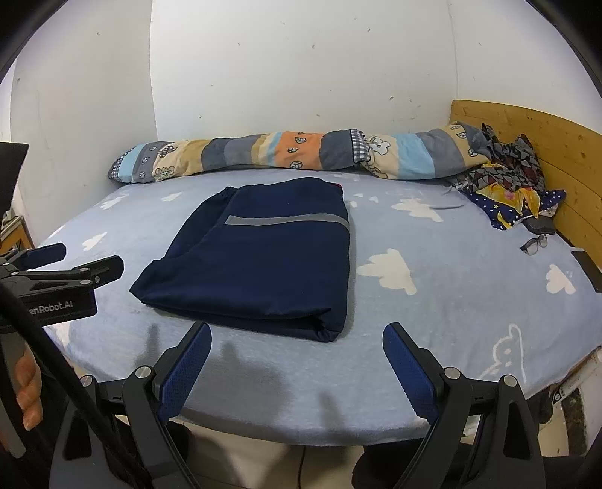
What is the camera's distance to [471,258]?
34.0 cm

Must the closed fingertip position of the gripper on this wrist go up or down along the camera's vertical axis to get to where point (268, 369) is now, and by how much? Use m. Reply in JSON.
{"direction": "down", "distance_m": 0.078}

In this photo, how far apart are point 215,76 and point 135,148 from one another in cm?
64.3

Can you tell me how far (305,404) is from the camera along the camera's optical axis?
19.1 cm

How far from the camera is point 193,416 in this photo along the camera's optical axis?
18.5 cm

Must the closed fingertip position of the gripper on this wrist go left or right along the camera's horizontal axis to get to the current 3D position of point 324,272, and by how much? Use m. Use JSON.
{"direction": "right", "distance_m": 0.028}

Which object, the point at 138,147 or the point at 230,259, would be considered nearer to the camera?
the point at 230,259

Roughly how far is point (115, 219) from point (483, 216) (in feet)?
3.703

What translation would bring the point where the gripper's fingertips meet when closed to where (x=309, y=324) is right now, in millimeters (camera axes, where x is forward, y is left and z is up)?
(114, -11, -34)

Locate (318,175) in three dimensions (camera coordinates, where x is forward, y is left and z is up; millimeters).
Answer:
(761, -69, 286)

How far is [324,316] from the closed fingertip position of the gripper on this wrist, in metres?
0.101

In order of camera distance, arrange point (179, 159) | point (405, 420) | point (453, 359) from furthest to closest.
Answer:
point (179, 159) → point (453, 359) → point (405, 420)

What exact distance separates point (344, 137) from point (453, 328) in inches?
28.22

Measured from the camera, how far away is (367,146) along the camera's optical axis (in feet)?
2.356

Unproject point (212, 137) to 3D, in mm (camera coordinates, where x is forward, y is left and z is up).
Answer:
(1263, 550, 777)

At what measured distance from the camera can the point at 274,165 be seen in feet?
2.708

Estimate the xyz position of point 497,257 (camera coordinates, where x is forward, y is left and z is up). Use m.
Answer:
(0.341, -0.400, 0.003)

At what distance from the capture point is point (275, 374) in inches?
8.50

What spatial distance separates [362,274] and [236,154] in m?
0.731

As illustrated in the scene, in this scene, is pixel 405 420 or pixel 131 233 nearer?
pixel 405 420

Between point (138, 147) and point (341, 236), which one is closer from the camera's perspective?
point (341, 236)

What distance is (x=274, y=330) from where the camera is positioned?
24.8 centimetres

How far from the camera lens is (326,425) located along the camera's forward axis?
176mm

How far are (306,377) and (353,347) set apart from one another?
0.200 ft

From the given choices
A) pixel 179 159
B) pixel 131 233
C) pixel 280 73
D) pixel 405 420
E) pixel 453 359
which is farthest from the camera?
pixel 280 73

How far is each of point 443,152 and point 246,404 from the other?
2.859 ft

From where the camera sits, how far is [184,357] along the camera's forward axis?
3.13 inches
